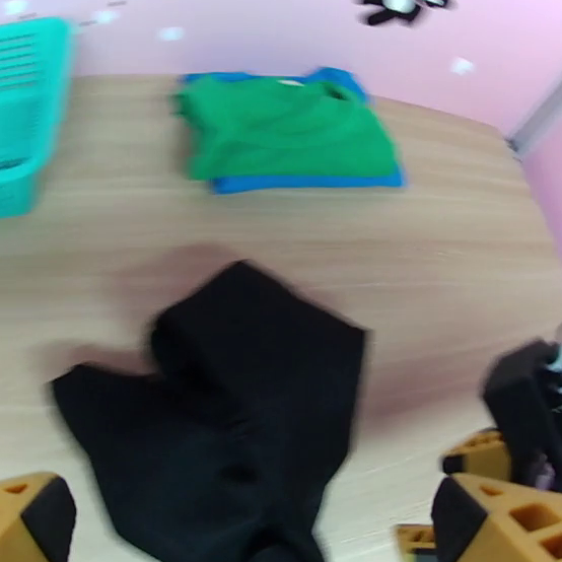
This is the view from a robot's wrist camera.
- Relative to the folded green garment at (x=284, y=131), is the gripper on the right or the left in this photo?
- left
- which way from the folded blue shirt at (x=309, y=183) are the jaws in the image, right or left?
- left
